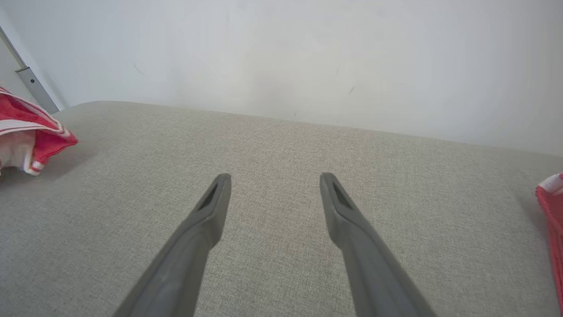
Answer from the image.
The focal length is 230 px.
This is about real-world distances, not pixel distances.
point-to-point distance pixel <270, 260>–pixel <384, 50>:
381 mm
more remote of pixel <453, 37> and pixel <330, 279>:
pixel <453, 37>
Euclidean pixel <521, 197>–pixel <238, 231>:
279 mm
